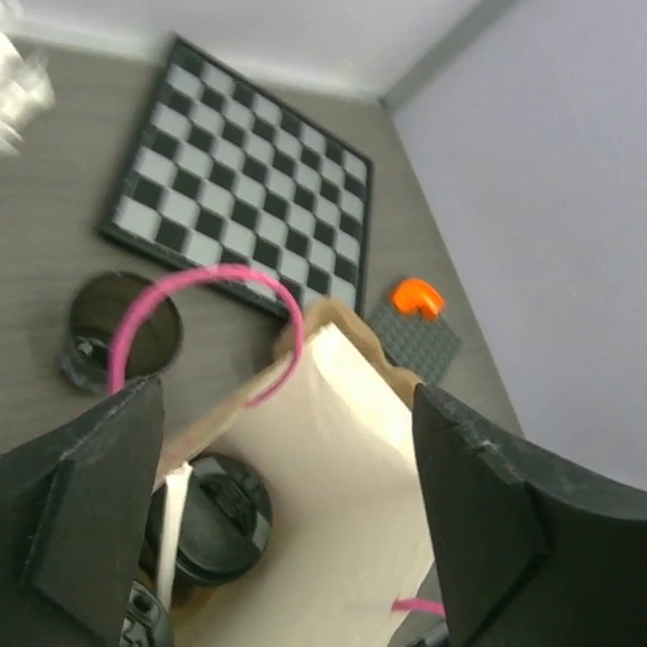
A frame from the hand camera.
Am I closer to the black cup near (100, 303) or to the round black plastic lid near (227, 519)?
A: the round black plastic lid B: the black cup
Answer:
A
